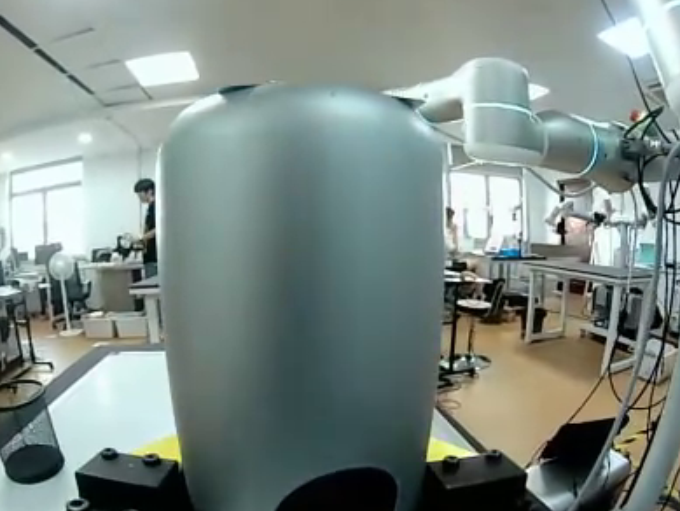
Between pixel (x=395, y=83) and pixel (x=381, y=357), the nearer to the camera turns out to be pixel (x=381, y=357).
As for pixel (x=285, y=48) and pixel (x=247, y=482), the farther away is pixel (x=285, y=48).
Pixel (x=305, y=9) has a depth from the camera of 224 centimetres.
The distance between the lens and pixel (x=490, y=70) is 52 centimetres.
The vector from pixel (x=305, y=9) to pixel (x=381, y=357) has a length of 283 centimetres.
